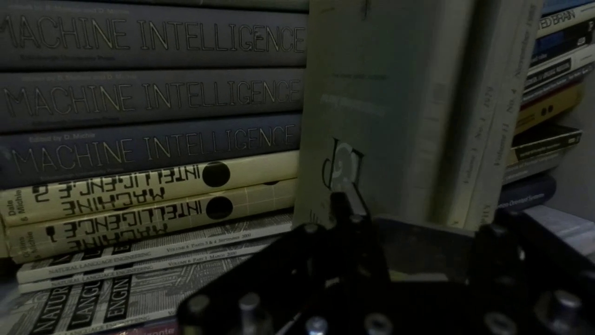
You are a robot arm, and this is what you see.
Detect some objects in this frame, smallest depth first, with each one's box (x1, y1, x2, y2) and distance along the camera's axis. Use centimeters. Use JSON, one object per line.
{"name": "grey-green paperback book", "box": [294, 0, 475, 226], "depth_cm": 17.7}
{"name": "dark blue hardcover book", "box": [0, 112, 301, 189], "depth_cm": 22.4}
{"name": "dark blue hardcover book", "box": [530, 19, 595, 67], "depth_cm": 38.6}
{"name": "dark blue hardcover book", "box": [497, 174, 556, 212], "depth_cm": 44.5}

